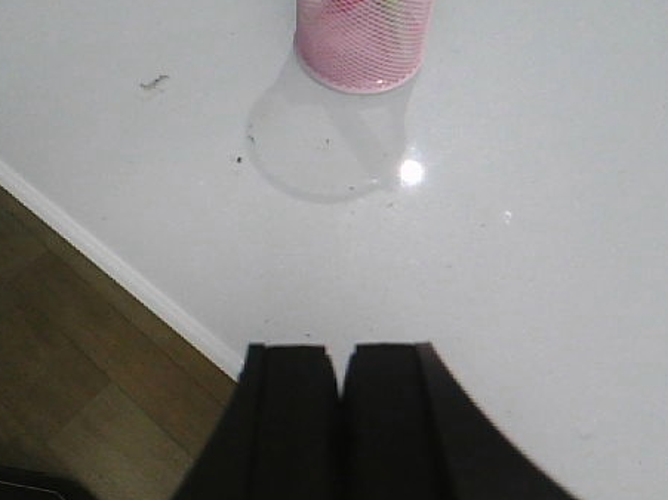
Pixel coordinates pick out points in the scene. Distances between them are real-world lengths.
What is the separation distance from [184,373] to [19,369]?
0.787 feet

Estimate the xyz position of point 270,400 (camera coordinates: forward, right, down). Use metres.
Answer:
(0.101, -0.009, 0.020)

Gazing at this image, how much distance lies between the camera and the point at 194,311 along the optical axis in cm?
36.6

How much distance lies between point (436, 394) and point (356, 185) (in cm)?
30.8

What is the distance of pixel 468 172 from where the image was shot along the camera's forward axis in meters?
0.412

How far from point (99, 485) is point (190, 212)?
766 millimetres

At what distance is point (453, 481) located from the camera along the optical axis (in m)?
0.083

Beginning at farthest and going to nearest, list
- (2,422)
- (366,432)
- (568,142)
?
(2,422)
(568,142)
(366,432)

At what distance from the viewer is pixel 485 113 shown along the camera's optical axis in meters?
0.432

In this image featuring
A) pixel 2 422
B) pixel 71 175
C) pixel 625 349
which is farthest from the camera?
pixel 2 422

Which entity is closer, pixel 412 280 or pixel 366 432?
pixel 366 432

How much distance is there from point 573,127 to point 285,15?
0.629 feet

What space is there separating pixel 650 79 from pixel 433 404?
0.417m

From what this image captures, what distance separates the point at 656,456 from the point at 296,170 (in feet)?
0.746

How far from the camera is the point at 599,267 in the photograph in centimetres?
39.0

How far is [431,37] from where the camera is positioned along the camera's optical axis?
1.495 ft

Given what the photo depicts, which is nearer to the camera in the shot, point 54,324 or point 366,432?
point 366,432

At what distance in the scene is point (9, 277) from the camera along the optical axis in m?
1.156

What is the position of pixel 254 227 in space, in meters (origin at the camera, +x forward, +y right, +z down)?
(0.389, -0.043, -0.012)

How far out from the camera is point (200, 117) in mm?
419

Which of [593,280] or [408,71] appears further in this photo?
[408,71]

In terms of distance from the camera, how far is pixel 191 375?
3.618 feet

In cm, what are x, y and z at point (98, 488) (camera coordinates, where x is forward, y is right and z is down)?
(102.8, -32.3, 32.6)
